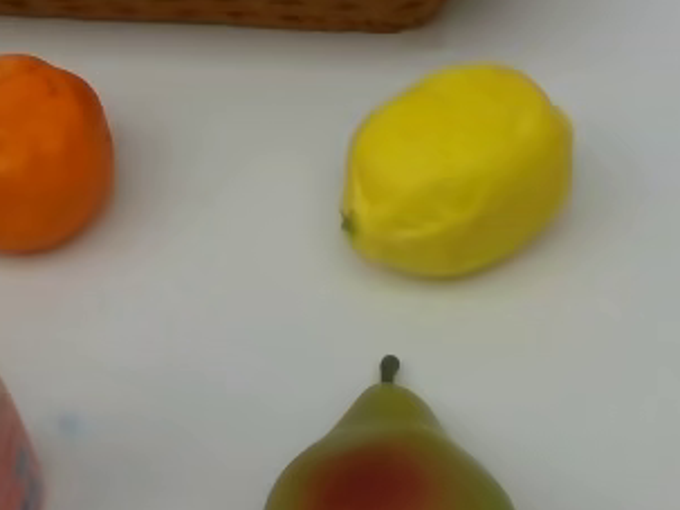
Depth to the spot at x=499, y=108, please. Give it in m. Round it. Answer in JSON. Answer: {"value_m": 0.45}
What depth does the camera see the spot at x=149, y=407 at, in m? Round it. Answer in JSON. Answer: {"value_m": 0.45}
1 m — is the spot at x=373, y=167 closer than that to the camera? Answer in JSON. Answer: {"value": true}
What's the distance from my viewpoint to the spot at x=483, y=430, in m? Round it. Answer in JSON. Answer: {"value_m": 0.44}
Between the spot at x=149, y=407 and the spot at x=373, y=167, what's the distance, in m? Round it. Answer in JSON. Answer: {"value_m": 0.11}
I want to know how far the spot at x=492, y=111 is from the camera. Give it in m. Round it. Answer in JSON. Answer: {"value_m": 0.45}
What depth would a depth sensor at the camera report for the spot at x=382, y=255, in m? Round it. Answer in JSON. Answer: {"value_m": 0.46}
